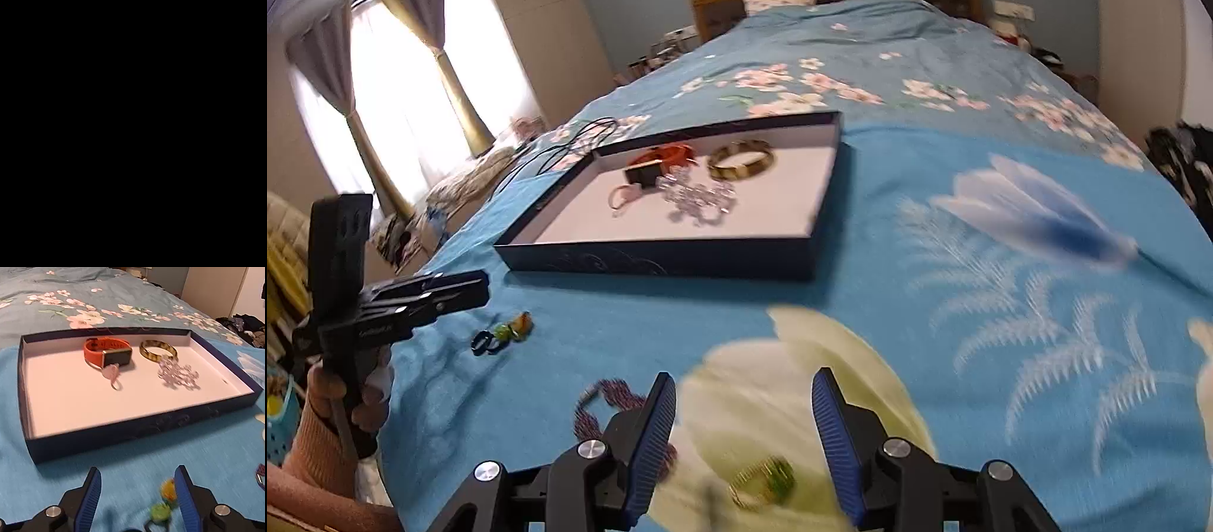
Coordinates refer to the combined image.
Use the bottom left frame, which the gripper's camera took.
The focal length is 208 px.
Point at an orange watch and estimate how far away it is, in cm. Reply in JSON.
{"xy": [107, 354], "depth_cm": 24.1}
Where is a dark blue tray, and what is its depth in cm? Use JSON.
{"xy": [122, 435], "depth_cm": 17.3}
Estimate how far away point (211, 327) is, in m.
0.827
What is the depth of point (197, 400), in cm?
25.1
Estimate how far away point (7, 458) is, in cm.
14.4
